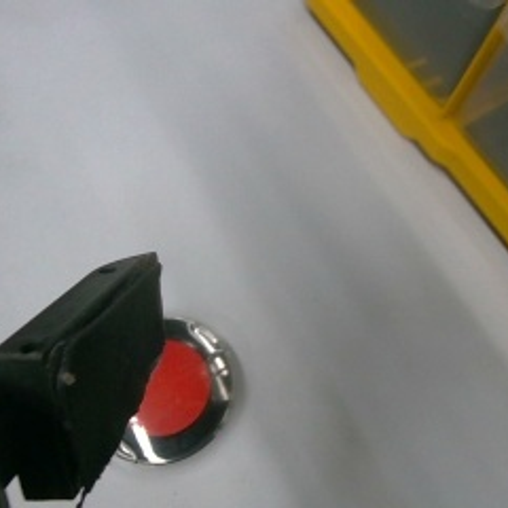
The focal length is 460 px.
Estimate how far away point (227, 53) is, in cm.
28.6
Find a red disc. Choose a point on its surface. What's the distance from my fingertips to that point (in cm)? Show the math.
Where the fingertips would meet: at (346, 280), depth: about 11.2 cm
Red disc: at (178, 390), depth: about 20.0 cm
Forward = object depth - fingertip depth = 20.0 - 11.2 = 8.8 cm
Right of the fingertips: about -6.6 cm
Down from the fingertips: about 5.3 cm
Straight-line distance = sqrt(forward^2 + right^2 + down^2) = sqrt(8.8^2 + (-6.6)^2 + 5.3^2) = 12.2 cm
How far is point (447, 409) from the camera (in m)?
0.22
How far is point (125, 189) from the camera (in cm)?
24.0
